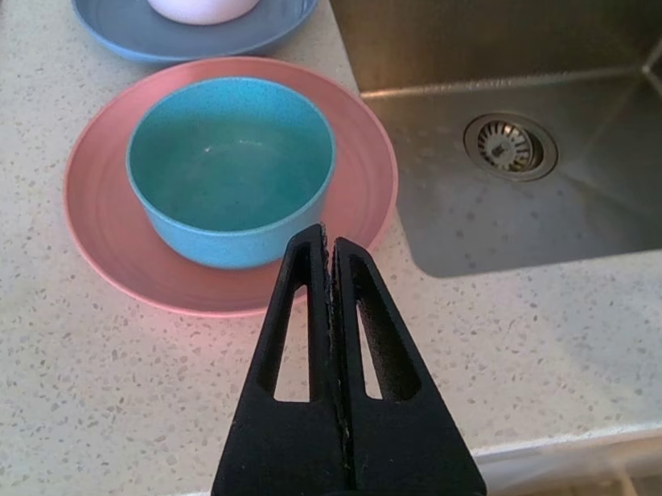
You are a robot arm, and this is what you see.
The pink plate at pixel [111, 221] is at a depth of 29.9 cm.
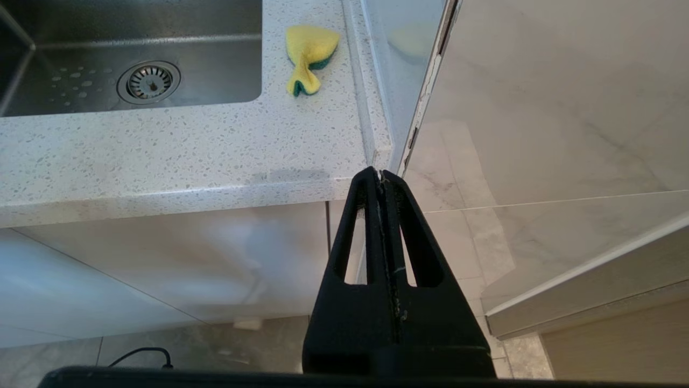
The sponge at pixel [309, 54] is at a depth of 36.1 cm.
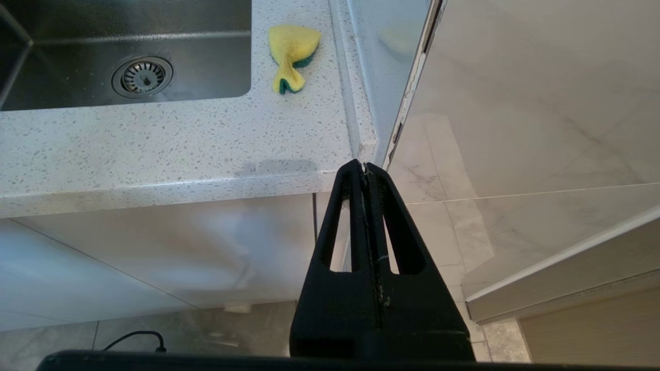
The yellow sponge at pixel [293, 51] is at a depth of 35.6 cm.
